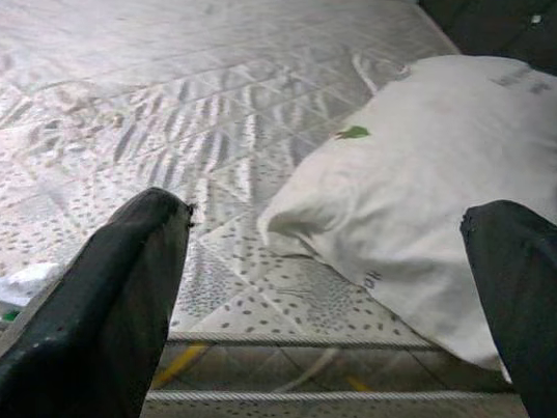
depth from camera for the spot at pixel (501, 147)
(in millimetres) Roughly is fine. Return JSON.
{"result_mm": 494}
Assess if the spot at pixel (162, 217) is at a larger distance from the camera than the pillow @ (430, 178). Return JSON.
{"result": false}
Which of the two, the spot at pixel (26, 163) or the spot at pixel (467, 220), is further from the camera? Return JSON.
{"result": "spot at pixel (26, 163)"}
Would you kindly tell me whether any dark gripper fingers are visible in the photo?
Yes, they are.
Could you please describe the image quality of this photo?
Somewhat soft and grainy
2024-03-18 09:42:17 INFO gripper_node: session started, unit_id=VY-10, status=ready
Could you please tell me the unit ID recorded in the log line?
VY-10
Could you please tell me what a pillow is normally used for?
It is normally used to support the head while resting or sleeping.
